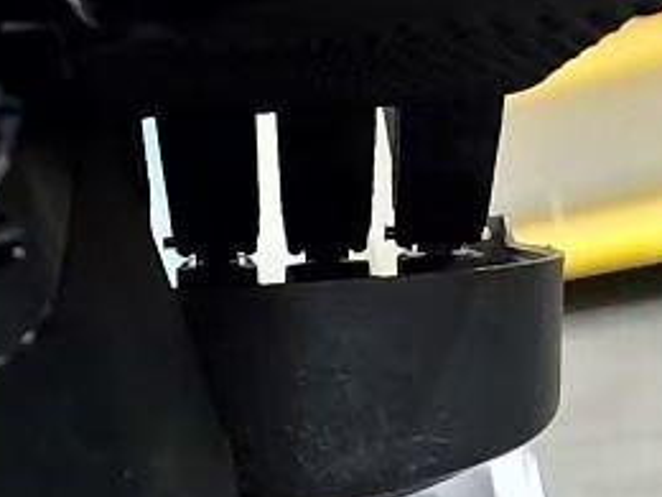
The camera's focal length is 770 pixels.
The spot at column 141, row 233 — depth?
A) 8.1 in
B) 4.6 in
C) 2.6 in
C
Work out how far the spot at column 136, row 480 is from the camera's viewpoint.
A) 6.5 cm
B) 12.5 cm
A
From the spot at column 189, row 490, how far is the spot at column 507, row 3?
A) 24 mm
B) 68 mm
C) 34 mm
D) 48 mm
D
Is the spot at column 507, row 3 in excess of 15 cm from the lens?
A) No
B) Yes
A
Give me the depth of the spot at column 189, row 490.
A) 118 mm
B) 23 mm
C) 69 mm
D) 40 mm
C
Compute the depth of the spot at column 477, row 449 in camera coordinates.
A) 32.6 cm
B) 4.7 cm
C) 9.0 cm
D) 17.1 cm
C
